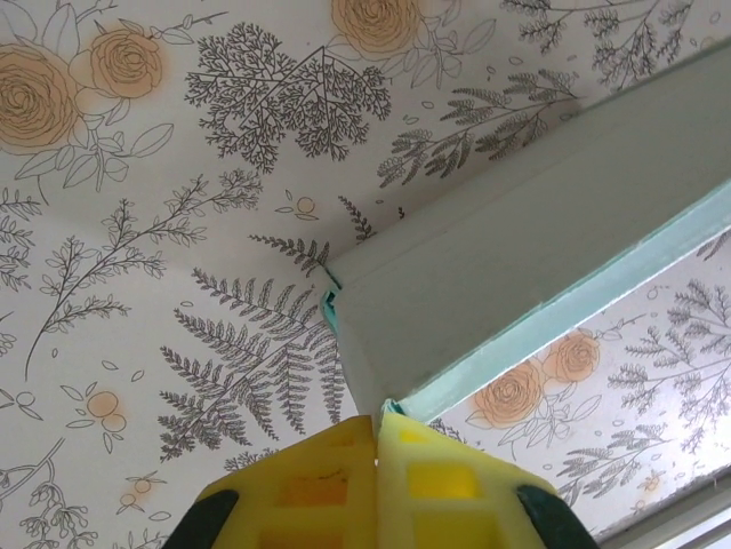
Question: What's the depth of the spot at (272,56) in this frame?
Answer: 18.7 cm from the camera.

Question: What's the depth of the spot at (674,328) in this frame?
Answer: 24.8 cm from the camera.

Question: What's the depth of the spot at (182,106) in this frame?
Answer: 18.4 cm from the camera.

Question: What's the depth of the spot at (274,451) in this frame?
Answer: 21.4 cm from the camera.

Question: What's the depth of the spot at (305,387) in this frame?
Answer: 21.2 cm from the camera.

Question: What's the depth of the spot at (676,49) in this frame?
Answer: 22.2 cm from the camera.

